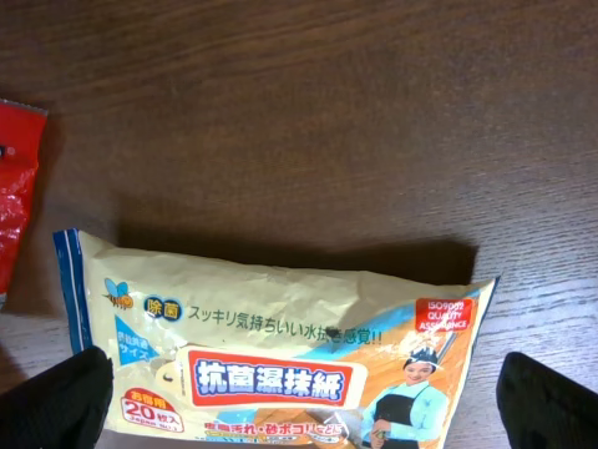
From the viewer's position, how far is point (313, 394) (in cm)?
21.4

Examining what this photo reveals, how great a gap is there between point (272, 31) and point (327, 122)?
5.1cm

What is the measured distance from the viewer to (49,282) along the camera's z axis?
0.794 feet

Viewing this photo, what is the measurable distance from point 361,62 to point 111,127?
0.134m

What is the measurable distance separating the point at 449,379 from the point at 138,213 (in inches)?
7.45

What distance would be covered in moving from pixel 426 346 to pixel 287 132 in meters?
0.128

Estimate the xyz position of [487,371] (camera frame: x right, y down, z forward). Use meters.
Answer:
(0.114, 0.088, 0.241)

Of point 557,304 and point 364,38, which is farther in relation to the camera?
point 557,304

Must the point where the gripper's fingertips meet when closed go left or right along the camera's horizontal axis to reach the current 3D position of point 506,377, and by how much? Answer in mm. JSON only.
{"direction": "right", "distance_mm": 47}

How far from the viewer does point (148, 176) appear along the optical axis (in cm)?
22.0

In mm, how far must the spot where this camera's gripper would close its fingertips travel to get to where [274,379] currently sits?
125

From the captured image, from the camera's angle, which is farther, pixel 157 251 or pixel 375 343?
pixel 157 251

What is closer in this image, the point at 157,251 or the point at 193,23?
the point at 193,23

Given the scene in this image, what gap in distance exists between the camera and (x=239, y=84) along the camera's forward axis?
0.204m

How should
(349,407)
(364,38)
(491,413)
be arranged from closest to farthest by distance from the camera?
(364,38) < (349,407) < (491,413)

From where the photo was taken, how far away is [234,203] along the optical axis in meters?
0.221

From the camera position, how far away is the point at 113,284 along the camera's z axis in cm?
20.5

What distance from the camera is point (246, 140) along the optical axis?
8.33 inches

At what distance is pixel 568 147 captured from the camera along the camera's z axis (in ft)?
0.667

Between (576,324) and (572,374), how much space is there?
34 millimetres

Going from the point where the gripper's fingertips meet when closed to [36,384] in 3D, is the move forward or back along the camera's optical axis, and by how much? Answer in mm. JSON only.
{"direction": "back", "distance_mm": 22}

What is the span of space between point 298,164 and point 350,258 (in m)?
0.060

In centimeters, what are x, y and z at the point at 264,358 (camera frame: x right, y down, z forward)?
(-1.7, 6.7, 20.4)

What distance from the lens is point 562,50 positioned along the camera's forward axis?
19.1 centimetres

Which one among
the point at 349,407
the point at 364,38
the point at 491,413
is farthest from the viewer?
the point at 491,413

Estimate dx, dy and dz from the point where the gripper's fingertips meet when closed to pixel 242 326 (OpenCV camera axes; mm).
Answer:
(-29, 15, 105)

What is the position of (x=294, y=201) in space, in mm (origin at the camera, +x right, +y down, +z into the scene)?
(-2, -12, 219)
